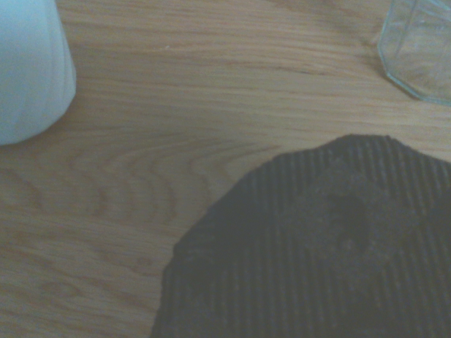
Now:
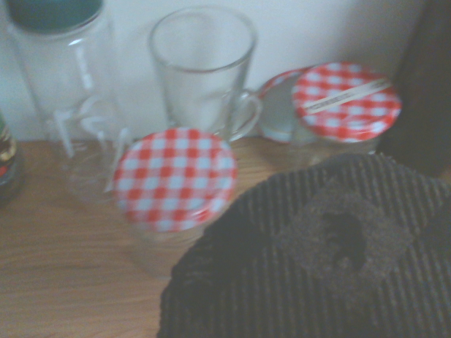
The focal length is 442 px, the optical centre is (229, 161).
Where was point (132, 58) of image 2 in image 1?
out of view
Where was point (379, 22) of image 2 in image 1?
out of view
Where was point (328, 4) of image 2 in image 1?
out of view
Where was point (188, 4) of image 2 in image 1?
out of view
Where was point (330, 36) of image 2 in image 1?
out of view
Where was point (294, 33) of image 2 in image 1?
out of view
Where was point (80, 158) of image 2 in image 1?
out of view
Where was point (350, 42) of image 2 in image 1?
out of view
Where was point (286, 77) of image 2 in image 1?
out of view
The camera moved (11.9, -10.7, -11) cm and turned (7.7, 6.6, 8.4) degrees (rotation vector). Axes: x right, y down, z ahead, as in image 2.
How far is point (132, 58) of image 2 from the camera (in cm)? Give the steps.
Same point in image 1: out of view, so can't triangulate
Estimated depth ≈ 40.0 cm
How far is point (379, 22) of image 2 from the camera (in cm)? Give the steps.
Same point in image 1: out of view, so can't triangulate
Estimated depth ≈ 40.5 cm
